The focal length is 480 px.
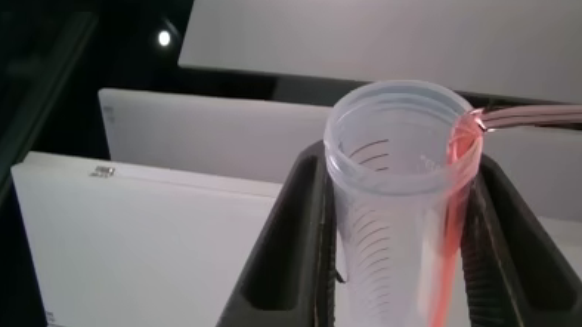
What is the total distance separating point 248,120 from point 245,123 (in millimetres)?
12

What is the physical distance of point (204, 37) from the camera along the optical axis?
1.675 metres

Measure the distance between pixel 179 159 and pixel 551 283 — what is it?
1.241 meters

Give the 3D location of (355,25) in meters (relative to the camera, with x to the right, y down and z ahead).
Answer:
(0.210, -0.439, 1.527)

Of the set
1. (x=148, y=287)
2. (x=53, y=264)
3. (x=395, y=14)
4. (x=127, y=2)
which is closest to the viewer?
(x=148, y=287)

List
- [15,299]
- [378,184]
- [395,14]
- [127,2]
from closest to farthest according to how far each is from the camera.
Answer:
1. [378,184]
2. [395,14]
3. [15,299]
4. [127,2]

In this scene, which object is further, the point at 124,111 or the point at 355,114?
the point at 124,111

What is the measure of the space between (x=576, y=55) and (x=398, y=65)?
20.84 inches

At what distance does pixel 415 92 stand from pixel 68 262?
123.9cm

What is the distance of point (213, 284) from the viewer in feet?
3.412

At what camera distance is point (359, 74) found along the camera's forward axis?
1.504m

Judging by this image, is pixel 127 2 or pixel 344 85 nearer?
pixel 344 85

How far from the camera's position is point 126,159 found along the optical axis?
1342 mm

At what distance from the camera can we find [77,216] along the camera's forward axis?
3.683 ft

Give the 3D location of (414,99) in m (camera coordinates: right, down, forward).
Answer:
(0.030, -0.015, 0.113)

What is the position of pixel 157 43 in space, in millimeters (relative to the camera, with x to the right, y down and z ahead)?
(-971, -883, 3702)

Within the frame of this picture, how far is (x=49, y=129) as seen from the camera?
3.355 meters

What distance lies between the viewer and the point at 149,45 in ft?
12.099

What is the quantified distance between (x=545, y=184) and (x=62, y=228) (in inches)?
42.42

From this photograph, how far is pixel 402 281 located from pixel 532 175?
96.3cm

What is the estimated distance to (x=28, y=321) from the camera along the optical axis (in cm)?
303.1

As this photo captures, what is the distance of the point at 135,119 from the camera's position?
1.287 m
